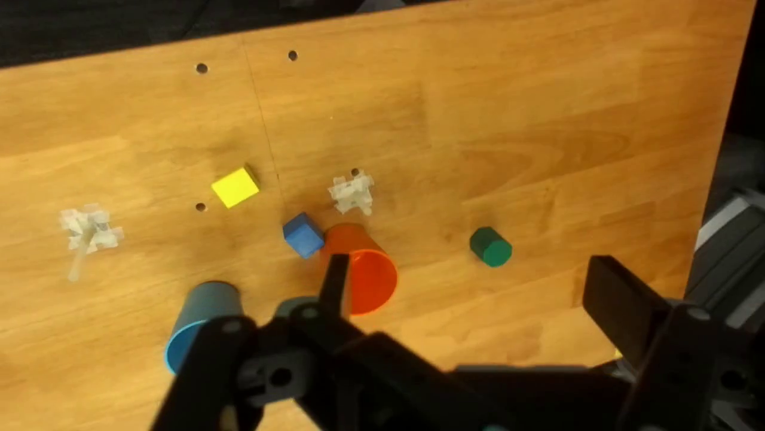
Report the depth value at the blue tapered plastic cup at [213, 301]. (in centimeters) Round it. It's 43 cm away.
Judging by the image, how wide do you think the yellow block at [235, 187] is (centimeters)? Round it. roughly 4 cm
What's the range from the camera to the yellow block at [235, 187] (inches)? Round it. That's 16 in.
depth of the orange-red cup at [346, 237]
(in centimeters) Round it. 45 cm.
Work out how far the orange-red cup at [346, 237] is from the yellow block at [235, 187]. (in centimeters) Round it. I'd say 12 cm.
